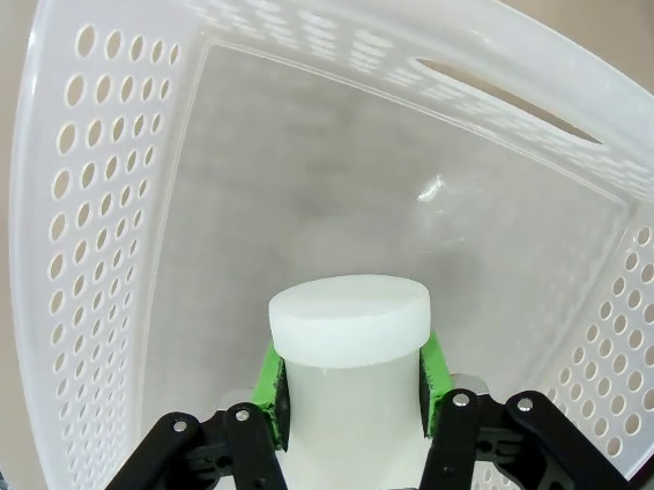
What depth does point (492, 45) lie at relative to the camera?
6.1cm

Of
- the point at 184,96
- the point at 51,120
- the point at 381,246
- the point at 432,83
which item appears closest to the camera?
the point at 51,120

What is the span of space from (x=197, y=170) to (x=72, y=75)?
72mm

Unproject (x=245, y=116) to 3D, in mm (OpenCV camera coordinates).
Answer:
(-29, -45, 141)

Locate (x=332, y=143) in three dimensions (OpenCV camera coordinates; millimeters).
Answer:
(2, -35, 143)

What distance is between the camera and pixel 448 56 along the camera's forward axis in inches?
2.70

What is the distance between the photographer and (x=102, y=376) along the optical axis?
0.484 ft

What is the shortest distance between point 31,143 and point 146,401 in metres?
0.159

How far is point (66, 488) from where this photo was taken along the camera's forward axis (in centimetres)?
12.9

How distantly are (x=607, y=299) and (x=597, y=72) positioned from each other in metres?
0.130

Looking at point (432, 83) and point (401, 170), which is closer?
point (432, 83)

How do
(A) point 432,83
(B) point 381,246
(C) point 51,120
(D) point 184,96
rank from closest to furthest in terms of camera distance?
(C) point 51,120 < (A) point 432,83 < (D) point 184,96 < (B) point 381,246

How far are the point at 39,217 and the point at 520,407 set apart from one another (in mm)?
130

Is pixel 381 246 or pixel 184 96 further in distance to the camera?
pixel 381 246

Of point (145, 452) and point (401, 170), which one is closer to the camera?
point (145, 452)

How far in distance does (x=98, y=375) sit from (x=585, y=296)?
209 millimetres

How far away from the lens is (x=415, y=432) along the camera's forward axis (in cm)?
12.6

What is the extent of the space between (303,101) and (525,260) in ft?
0.346

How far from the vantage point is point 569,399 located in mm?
156

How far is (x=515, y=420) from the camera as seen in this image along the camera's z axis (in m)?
0.092

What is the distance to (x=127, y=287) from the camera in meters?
0.151

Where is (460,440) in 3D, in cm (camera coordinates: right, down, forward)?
(3.1, 4.6, 8.7)

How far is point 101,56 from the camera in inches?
3.32
